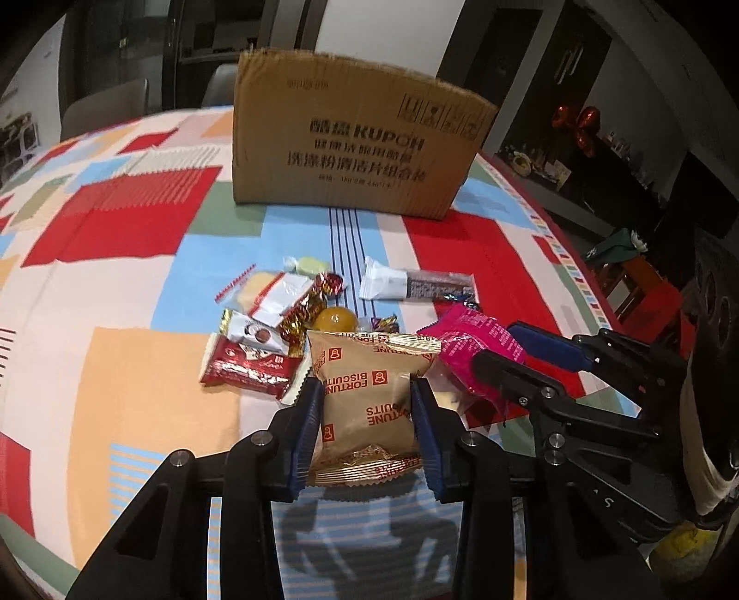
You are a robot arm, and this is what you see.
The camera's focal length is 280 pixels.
Measured from the camera, the farther of point column 289, row 212 and point column 205, row 232 is point column 289, row 212.
Of point column 544, row 169 and point column 483, row 319, the one sitting further away is point column 544, row 169.
The depth gap between point column 226, row 302 and the farther point column 520, row 107 is 149.4 centimetres.
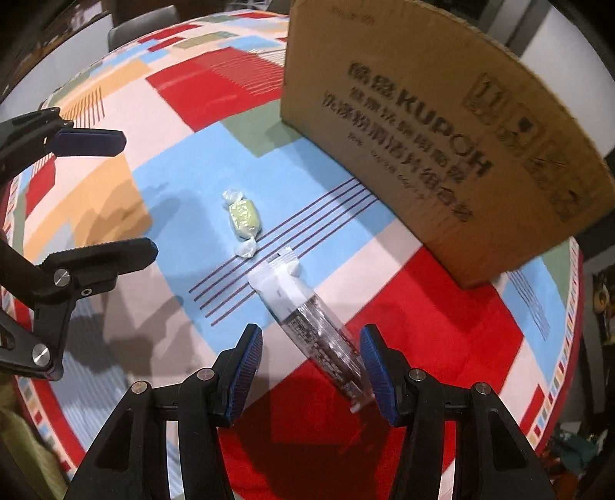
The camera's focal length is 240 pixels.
Measured from the camera, the farther of point column 446, row 100 and point column 244, row 132 is point column 244, row 132.
Of point column 263, row 428 and point column 509, row 322, the one sitting further away is point column 509, row 322.
